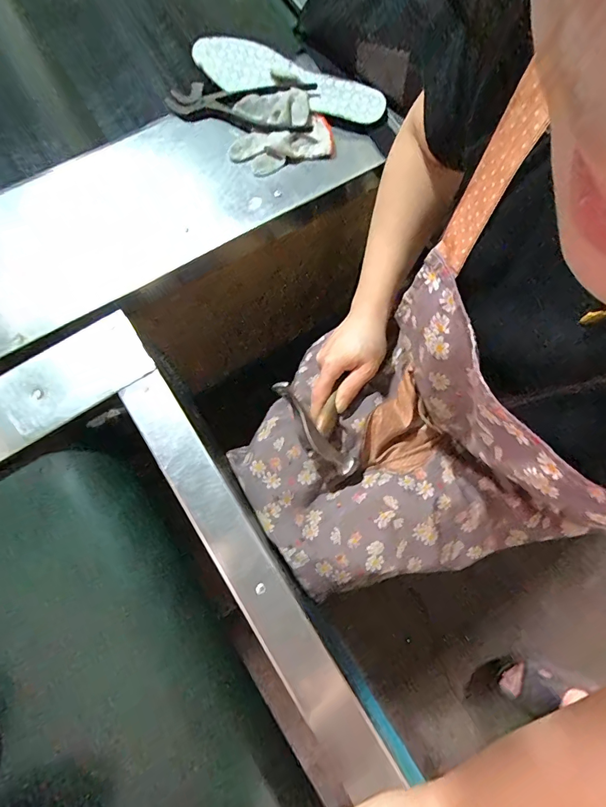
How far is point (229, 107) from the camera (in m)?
0.522
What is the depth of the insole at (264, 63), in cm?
53.8
